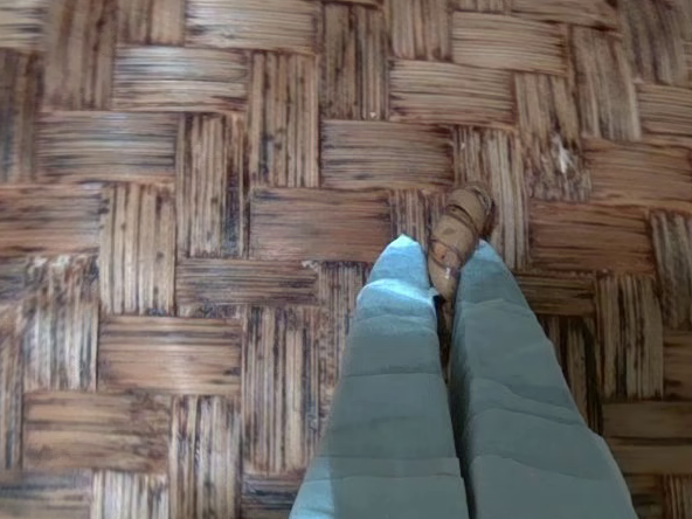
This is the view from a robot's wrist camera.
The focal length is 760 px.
Q: Q: distance between the surface at (691, 466) and the lid at (91, 221), in mm? Number only.
A: 125
Q: Work out whether the surface at (607, 2) or the surface at (246, 284) is the more distant one.
A: surface at (607, 2)
Q: Please estimate how far the surface at (246, 284) lies from the surface at (184, 186). (Unit: mm) Number only.
A: 22
Q: Along the viewing direction, how far away is the surface at (235, 106), in mm? Number only.
A: 152
Q: Please report the distance between the lens and the lid at (91, 221). (Unit: mm) Number only.
A: 145
